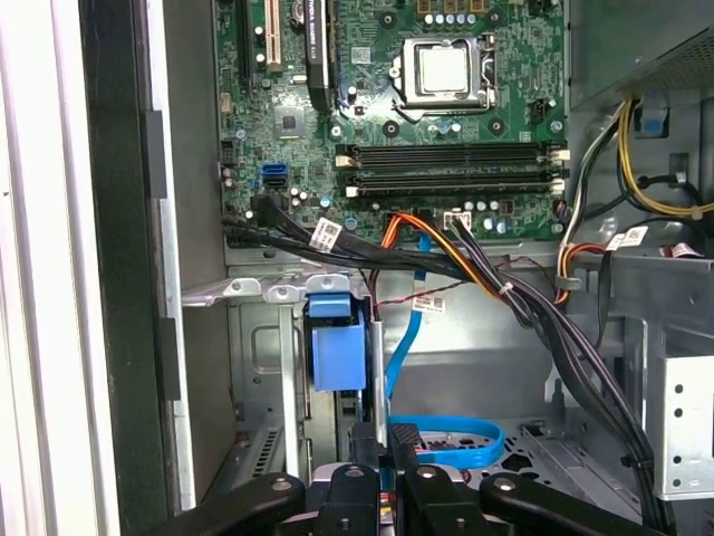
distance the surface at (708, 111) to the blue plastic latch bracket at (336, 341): 339 mm
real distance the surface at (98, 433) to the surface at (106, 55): 299 mm
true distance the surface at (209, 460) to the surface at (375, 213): 190 mm
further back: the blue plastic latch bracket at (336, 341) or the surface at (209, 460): the surface at (209, 460)
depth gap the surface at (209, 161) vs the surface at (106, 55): 131 mm
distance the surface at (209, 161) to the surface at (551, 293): 262 mm
